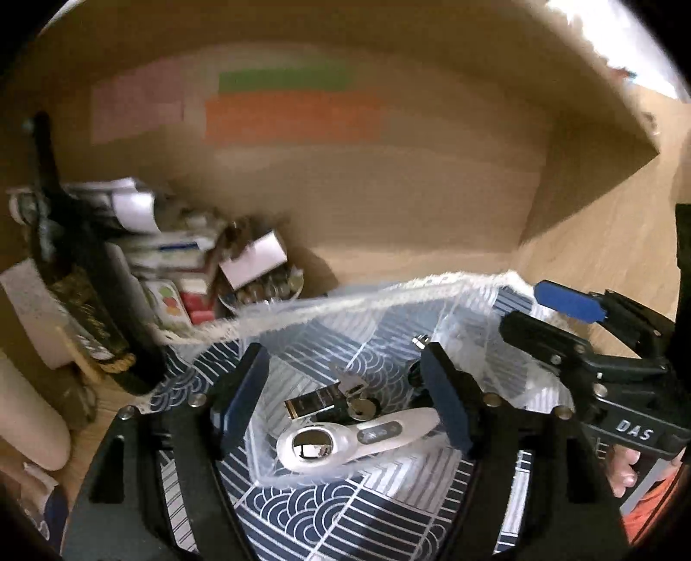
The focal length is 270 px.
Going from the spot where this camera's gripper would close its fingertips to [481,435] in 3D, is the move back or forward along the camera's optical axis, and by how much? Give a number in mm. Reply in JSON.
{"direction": "back", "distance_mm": 70}

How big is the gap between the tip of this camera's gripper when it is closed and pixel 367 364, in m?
0.165

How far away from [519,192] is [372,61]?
0.323 metres

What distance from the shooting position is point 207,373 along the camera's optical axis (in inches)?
9.33

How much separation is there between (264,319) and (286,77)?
0.898 ft

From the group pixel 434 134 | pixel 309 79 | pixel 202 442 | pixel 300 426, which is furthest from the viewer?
pixel 434 134

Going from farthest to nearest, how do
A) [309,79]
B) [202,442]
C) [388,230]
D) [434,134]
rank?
1. [388,230]
2. [434,134]
3. [309,79]
4. [202,442]

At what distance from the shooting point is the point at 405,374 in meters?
0.274

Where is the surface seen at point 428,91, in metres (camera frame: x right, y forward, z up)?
(0.103, 0.258, 0.233)

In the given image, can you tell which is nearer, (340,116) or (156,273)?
(156,273)

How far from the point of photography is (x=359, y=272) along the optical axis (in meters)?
0.410

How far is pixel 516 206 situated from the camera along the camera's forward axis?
38.9 cm

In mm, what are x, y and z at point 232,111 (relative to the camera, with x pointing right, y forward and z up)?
(-128, 236, 188)

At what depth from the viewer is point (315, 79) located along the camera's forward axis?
0.232 metres

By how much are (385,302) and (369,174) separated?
0.171 m

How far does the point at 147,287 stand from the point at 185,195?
0.436ft

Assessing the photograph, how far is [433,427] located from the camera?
0.213m

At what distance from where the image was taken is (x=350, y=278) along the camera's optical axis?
16.23 inches

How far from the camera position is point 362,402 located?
22.1cm

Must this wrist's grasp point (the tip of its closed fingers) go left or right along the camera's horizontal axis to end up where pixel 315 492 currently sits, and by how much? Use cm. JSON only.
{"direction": "left", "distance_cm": 2.4}

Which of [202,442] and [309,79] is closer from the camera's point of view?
[202,442]

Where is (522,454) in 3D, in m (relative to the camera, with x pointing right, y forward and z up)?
(0.188, 0.188, -0.186)

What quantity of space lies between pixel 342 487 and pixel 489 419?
0.177 metres

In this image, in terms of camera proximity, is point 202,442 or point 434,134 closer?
point 202,442

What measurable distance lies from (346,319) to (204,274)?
0.179 meters

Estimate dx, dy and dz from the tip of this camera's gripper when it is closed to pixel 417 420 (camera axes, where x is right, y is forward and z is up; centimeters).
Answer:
(6.6, 8.2, -9.4)

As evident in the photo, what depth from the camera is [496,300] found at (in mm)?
370
